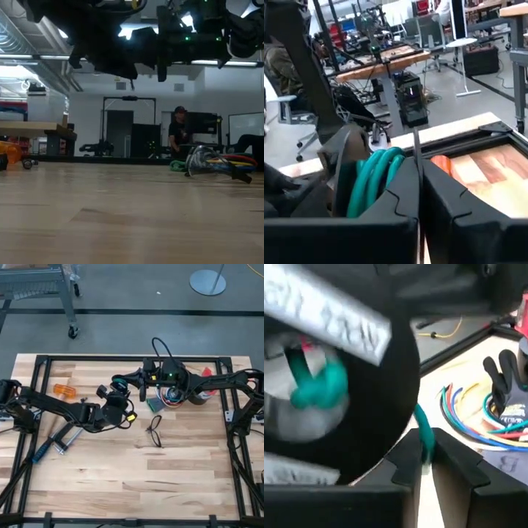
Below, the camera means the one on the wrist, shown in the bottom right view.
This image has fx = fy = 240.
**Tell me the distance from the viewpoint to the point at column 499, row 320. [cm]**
About 58.0 centimeters

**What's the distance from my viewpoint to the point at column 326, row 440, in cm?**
About 6.1 centimeters

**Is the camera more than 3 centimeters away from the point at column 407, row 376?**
Yes

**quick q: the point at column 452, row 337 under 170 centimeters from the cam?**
No

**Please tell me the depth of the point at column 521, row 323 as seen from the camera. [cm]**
About 39.3 centimeters

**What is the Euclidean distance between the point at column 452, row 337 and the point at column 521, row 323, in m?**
About 2.263 meters

